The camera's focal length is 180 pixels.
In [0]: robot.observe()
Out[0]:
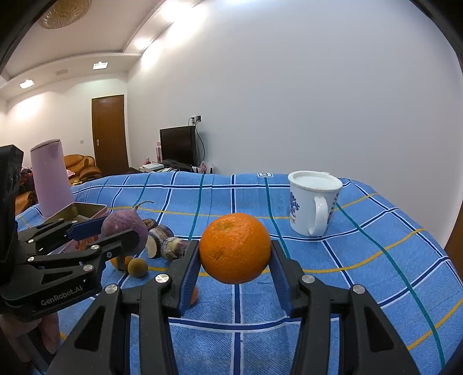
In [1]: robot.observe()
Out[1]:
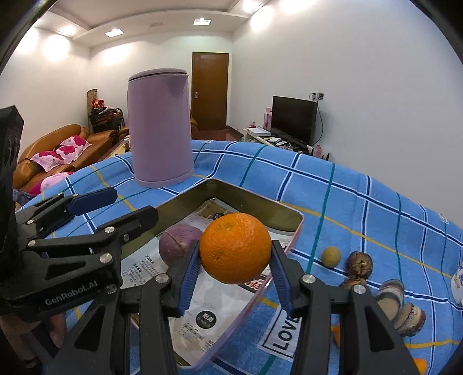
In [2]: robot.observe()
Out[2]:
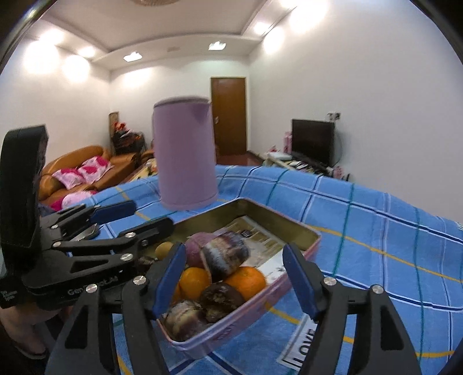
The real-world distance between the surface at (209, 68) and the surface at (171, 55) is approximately 103 cm.
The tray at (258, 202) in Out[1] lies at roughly 24 cm from the camera.
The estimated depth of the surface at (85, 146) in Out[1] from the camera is 191 cm.
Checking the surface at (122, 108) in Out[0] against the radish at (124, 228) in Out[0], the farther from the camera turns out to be the surface at (122, 108) in Out[0].
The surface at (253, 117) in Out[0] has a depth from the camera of 135 cm.
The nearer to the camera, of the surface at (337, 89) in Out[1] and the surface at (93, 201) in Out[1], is the surface at (93, 201) in Out[1].
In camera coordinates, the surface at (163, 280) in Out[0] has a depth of 7 cm.
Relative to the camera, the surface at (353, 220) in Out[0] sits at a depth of 28 cm.
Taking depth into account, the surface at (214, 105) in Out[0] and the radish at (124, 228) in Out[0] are 173 cm apart.
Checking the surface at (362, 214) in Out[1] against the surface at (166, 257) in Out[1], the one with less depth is the surface at (166, 257) in Out[1].
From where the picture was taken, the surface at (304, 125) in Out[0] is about 109 cm away.
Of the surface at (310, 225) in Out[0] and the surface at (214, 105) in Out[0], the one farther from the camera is the surface at (214, 105) in Out[0].
